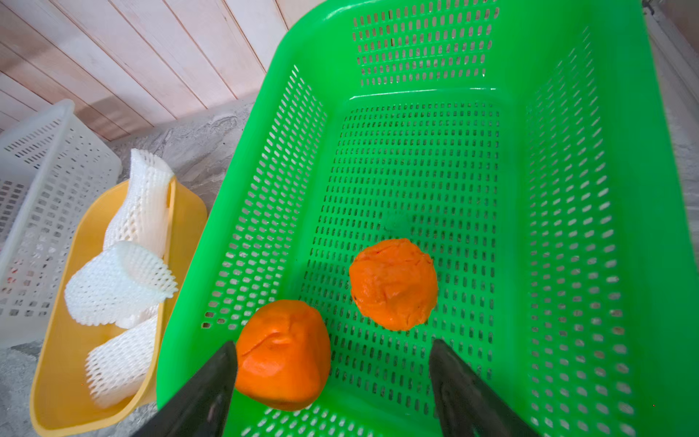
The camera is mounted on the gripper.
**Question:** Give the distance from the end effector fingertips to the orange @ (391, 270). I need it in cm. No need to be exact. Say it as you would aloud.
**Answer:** Nine centimetres

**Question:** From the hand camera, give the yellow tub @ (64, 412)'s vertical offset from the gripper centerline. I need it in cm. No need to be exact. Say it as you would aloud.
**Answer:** Down eighteen centimetres

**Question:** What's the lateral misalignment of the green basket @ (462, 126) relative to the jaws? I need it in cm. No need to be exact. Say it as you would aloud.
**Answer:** Right thirteen centimetres

